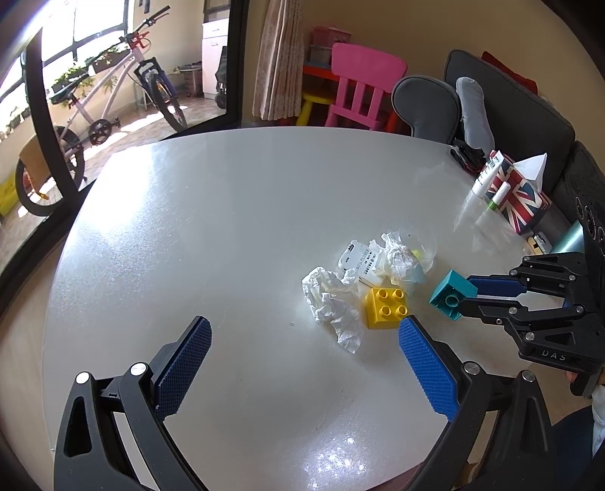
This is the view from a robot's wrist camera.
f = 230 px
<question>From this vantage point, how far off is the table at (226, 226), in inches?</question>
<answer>I'd say 9.4 inches.</answer>
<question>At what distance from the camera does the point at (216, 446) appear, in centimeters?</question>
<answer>Depth: 11.6 centimeters.</answer>
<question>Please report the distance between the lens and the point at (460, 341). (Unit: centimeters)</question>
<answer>Depth: 18.8 centimeters.</answer>
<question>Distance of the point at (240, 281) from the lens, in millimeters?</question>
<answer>About 202 millimeters from the camera.</answer>
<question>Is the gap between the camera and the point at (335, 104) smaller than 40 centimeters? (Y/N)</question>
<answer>N</answer>
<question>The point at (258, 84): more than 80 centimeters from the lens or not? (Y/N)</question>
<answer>Y</answer>
